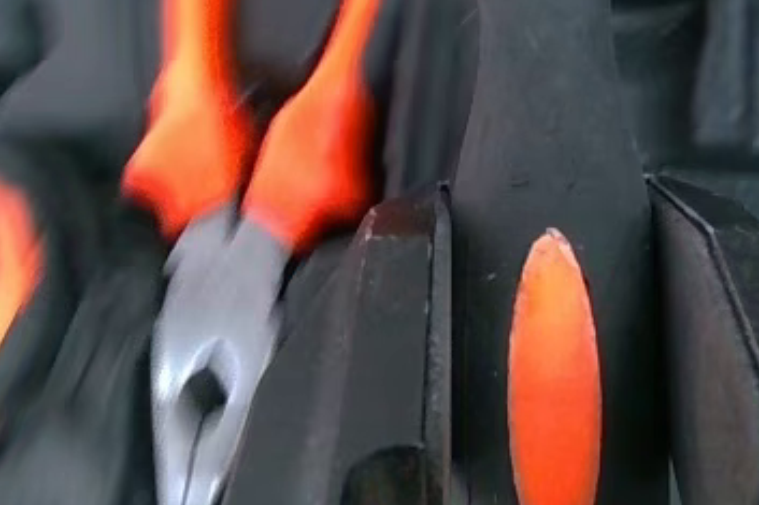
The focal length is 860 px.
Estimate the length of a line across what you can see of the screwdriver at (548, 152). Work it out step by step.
Physical size ~ 1.8 cm
Opposite edges: (461, 152), (635, 152)
Size in the image = 635 - 461 = 174 px
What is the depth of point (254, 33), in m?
0.16
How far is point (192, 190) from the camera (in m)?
0.15
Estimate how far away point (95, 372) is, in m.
0.14
